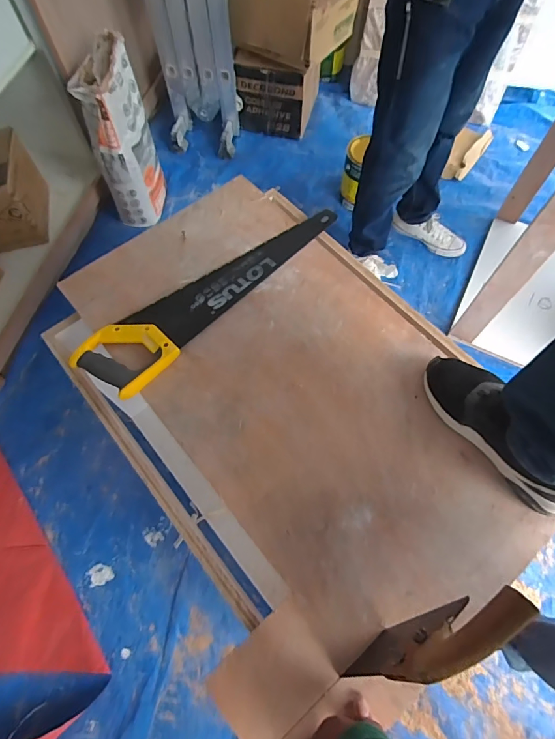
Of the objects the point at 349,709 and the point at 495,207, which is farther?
the point at 495,207

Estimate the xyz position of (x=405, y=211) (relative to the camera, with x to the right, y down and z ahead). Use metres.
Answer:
(0.447, -0.554, 1.421)

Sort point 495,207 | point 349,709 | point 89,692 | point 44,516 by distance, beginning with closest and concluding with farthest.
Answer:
point 349,709, point 89,692, point 44,516, point 495,207

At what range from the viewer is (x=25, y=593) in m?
1.05

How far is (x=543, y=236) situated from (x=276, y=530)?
0.85m

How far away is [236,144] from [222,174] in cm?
19.9

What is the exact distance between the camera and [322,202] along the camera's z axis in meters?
1.57

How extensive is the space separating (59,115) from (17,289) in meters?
0.68

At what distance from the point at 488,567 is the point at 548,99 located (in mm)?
2042

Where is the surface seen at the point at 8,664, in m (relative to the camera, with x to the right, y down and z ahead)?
(-0.641, 0.704, 0.969)

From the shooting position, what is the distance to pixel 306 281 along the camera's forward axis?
0.79 meters

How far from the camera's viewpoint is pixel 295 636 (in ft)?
1.82

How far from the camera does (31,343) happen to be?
53.87 inches

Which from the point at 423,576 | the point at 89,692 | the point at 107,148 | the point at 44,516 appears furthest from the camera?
the point at 107,148

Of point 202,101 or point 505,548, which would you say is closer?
point 505,548

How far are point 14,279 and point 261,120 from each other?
45.37 inches

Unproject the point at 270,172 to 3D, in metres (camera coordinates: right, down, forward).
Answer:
(-0.028, -0.772, 1.590)

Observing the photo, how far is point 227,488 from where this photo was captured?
631mm

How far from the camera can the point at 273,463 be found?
25.46 inches

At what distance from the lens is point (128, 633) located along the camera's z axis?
101.7cm

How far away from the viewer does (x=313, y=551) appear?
1.936 feet

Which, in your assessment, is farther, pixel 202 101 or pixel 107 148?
pixel 202 101

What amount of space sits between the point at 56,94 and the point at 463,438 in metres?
1.70
